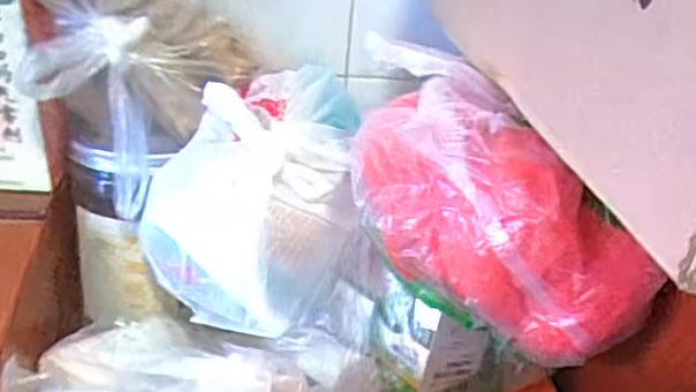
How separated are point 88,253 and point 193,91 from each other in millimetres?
129

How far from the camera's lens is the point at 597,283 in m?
0.31

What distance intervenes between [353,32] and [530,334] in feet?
0.79

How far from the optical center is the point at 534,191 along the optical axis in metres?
0.30

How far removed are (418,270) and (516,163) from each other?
73 millimetres

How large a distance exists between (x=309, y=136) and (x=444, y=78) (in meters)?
0.11

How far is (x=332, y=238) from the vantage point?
1.344ft

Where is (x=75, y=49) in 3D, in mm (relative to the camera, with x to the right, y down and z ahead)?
(-142, -76, 351)

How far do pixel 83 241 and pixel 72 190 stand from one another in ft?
0.11

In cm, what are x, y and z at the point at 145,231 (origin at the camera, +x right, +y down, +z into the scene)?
(-11.2, 1.9, 37.4)

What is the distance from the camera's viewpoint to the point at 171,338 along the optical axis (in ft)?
1.32

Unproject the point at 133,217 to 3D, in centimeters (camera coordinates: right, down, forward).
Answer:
(-12.3, 1.2, 38.8)

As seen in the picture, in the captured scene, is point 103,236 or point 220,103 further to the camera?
point 103,236

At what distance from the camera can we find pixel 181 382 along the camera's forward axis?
0.31 metres

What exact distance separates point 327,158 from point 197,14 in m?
0.12

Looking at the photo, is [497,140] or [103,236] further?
[103,236]

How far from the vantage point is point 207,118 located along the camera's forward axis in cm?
37.6

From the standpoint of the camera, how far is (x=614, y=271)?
30.4cm

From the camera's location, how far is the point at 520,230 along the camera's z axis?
0.30 m

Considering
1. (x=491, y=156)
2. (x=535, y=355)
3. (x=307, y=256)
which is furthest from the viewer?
(x=307, y=256)

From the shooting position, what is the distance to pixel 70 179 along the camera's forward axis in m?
0.42

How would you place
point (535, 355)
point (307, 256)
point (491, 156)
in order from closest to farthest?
point (491, 156), point (535, 355), point (307, 256)
